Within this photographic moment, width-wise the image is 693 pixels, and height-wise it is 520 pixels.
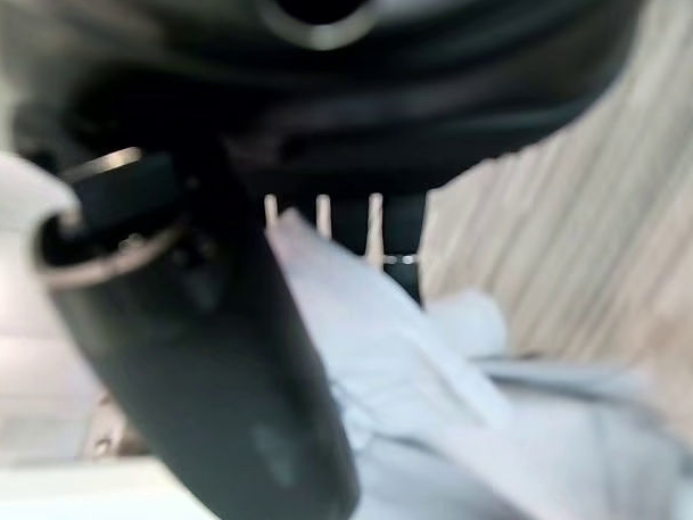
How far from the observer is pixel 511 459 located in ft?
0.48

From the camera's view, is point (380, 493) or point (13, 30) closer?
point (13, 30)

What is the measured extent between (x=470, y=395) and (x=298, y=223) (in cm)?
7.3

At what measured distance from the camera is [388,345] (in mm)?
96

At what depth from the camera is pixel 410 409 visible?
102mm

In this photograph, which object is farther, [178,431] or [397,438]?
[397,438]

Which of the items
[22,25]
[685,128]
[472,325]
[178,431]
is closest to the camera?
[22,25]

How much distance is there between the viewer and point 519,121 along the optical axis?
0.235 feet

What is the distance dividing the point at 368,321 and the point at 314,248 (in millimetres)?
26

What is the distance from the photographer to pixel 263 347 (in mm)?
68

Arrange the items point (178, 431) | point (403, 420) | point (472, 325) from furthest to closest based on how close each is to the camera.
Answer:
point (472, 325)
point (403, 420)
point (178, 431)

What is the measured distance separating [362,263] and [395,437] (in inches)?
2.20

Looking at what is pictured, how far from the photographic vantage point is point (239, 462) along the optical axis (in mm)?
77

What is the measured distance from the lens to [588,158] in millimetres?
778

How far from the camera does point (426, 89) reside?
0.06 m

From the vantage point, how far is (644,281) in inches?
26.18

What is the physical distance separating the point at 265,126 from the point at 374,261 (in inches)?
2.34

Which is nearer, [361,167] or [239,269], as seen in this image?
[239,269]

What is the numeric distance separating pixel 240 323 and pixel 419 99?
0.05 m

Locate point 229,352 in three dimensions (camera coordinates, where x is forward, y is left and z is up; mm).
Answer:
(65, 22, -18)

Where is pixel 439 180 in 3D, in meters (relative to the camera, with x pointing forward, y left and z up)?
(0.093, -0.025, 0.021)

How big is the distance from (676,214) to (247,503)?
2.778 ft

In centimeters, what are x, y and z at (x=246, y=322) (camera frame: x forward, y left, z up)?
(6.5, 1.9, -1.2)
